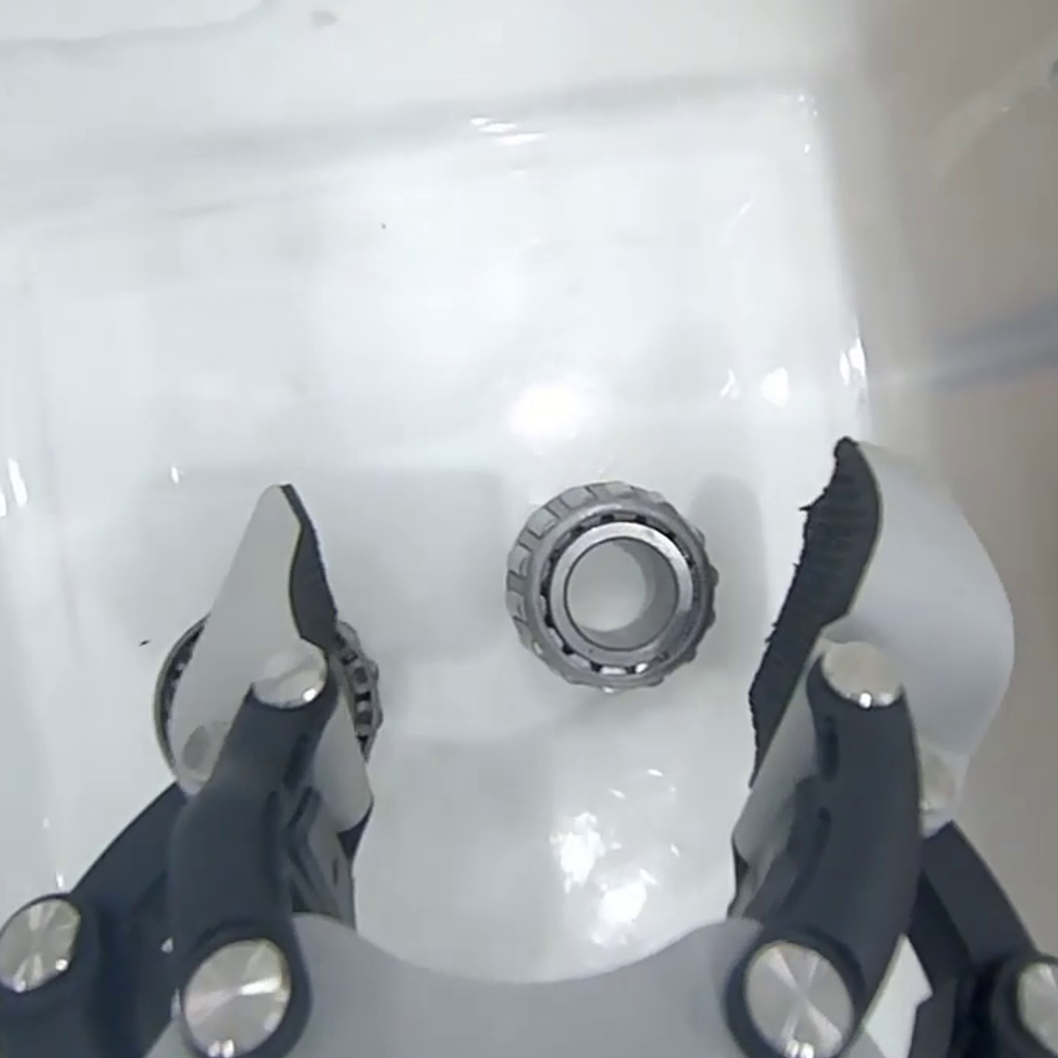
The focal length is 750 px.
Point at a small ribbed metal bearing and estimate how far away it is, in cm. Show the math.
Position in the image: (609, 574)
Edge pixels: (535, 511), (686, 662)
Apparent size = √((686 − 535)² + (662 − 511)²) = 214 px
Real size ≈ 3.8 cm
Distance = focal length × real size ÷ apparent size = 750 × 3.8 ÷ 214 = 13.3 cm
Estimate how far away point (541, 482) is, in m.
0.14
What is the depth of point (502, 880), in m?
0.14
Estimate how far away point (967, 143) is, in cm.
11.2
